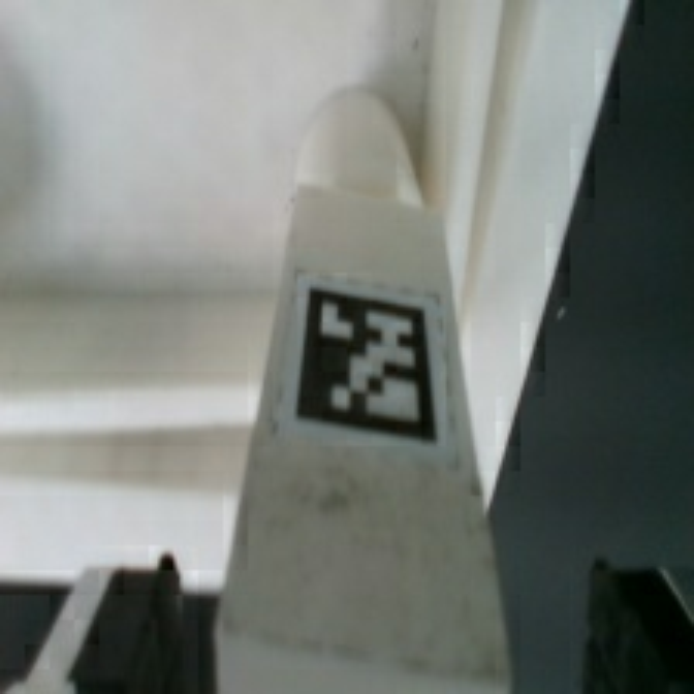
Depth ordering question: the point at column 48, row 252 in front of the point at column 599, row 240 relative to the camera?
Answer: yes
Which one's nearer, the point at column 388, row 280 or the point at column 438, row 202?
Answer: the point at column 388, row 280
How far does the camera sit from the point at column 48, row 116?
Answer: 121 mm
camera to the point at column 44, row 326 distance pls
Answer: 135 mm
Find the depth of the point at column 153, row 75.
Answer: 122 mm
